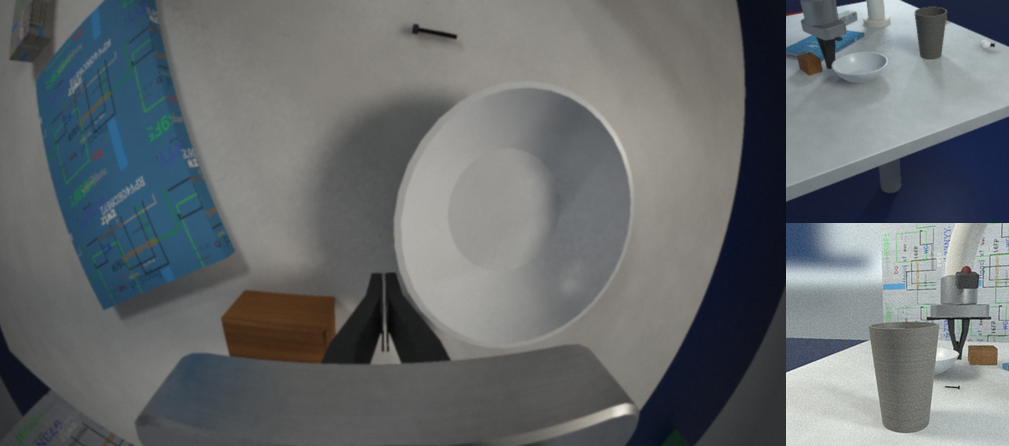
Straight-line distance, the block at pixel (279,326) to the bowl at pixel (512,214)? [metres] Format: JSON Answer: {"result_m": 0.134}
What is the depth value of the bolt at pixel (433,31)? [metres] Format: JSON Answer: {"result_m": 0.135}
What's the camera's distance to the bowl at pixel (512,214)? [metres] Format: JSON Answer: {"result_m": 0.161}
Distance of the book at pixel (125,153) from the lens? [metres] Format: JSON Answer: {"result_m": 0.133}
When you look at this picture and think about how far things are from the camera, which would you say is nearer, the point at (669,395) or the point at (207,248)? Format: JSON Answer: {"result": "point at (207,248)"}
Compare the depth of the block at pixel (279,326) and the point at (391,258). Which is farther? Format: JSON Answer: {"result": "point at (391,258)"}
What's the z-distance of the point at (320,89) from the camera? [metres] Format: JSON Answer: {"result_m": 0.144}
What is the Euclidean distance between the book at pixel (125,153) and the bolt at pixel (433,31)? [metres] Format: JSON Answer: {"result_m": 0.188}
